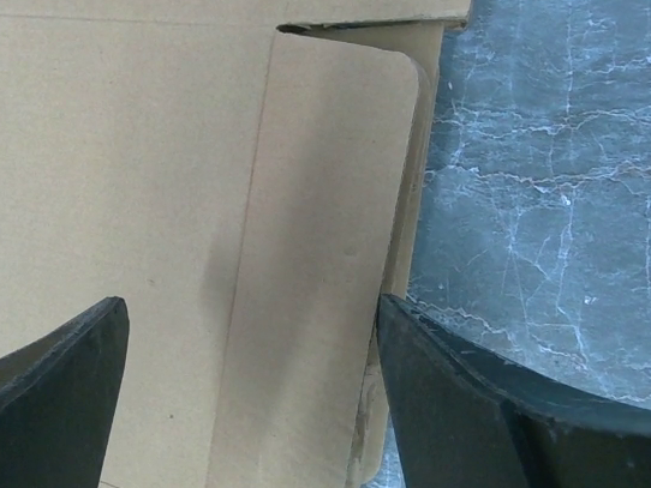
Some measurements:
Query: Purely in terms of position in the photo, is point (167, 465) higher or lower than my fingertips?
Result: lower
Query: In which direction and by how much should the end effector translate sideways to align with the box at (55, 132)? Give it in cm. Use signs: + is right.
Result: -8.0
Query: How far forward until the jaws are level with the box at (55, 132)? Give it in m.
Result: 0.091
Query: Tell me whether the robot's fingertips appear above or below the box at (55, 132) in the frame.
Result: below
